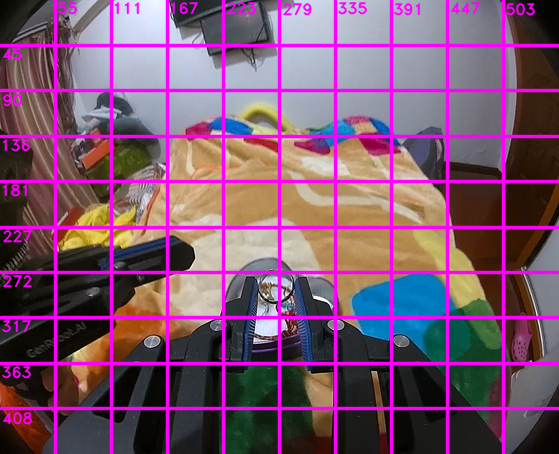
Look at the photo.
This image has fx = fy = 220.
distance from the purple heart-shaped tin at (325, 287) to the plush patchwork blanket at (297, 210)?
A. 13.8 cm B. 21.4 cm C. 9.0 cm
A.

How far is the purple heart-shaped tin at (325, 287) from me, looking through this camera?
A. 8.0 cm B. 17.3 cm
B.

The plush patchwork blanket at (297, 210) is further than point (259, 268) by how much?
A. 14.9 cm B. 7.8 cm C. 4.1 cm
B.

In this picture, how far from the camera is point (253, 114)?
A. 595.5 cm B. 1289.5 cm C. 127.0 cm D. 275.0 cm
C.

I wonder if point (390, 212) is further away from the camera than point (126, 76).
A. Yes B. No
B.

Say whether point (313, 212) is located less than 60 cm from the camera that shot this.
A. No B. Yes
B.

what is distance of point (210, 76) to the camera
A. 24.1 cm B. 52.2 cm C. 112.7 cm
C.

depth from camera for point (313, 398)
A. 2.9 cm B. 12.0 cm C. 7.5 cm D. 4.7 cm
B.

